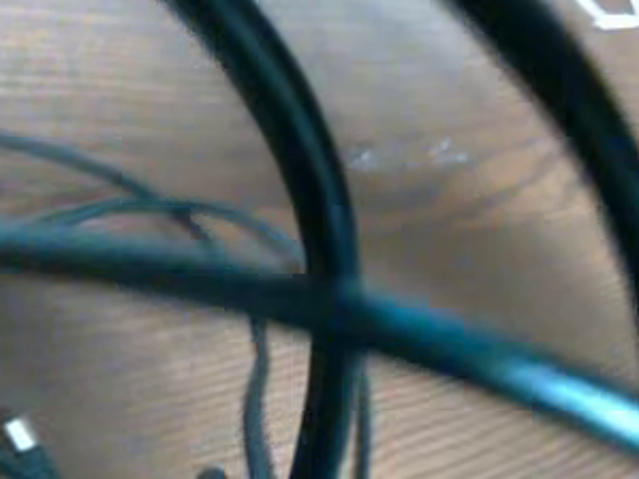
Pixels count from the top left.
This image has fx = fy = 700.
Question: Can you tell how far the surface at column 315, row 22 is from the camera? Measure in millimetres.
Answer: The surface at column 315, row 22 has a depth from the camera of 390 mm.

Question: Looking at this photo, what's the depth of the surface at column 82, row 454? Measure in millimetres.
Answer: The camera is separated from the surface at column 82, row 454 by 207 mm.

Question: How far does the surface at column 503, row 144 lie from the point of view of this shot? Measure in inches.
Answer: The distance from the camera to the surface at column 503, row 144 is 16.7 in.

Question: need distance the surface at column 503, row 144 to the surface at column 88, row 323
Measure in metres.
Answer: From the surface at column 503, row 144 to the surface at column 88, row 323 it is 0.284 m.

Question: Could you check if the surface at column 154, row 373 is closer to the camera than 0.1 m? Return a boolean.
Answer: False

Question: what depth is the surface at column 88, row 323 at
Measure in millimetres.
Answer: The surface at column 88, row 323 appears at a camera distance of 229 mm.

